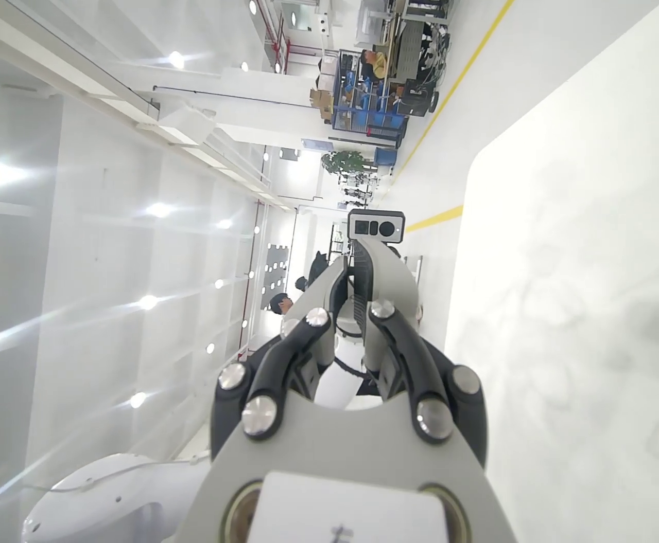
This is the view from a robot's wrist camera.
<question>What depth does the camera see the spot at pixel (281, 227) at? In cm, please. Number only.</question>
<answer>784.9</answer>
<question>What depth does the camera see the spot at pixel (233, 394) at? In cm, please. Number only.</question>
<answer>6.5</answer>
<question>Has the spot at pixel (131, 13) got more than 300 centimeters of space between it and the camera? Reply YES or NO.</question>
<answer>YES.</answer>
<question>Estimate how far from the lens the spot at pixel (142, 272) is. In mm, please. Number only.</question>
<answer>4241</answer>
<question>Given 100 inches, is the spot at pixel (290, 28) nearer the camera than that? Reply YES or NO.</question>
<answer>NO.</answer>
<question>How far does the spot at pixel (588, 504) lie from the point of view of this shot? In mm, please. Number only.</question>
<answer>200</answer>
